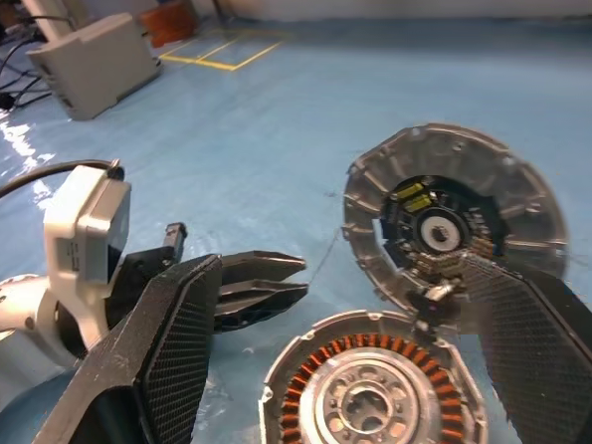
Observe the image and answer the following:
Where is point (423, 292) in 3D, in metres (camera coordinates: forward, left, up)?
(0.170, -0.055, -0.031)

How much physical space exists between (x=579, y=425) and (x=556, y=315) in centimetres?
1.7

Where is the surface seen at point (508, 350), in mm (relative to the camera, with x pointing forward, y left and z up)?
(82, -45, -27)

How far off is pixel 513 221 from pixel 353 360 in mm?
96

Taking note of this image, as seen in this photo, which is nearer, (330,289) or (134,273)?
(134,273)

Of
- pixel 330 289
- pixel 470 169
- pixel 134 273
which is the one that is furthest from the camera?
pixel 330 289

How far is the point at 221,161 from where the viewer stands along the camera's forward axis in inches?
17.94

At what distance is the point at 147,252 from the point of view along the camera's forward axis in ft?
0.716

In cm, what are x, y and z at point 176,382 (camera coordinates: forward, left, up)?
(7.0, 2.1, -2.9)

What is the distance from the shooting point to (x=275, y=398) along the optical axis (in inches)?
7.01

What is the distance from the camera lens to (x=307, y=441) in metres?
0.163

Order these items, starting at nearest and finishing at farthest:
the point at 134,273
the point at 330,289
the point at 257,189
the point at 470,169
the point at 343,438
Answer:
the point at 470,169, the point at 343,438, the point at 134,273, the point at 330,289, the point at 257,189

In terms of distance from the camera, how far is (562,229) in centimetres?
12.3

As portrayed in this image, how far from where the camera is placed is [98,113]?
708 mm

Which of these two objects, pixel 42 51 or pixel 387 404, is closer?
pixel 387 404

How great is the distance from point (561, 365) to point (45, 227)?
17.8 centimetres

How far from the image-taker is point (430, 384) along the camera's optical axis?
0.166m

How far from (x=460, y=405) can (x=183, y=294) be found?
5.23 inches

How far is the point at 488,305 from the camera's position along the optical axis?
9.1 centimetres

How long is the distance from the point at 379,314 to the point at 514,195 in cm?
8.7

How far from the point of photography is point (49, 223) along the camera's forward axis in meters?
0.164

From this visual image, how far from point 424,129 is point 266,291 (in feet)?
0.393
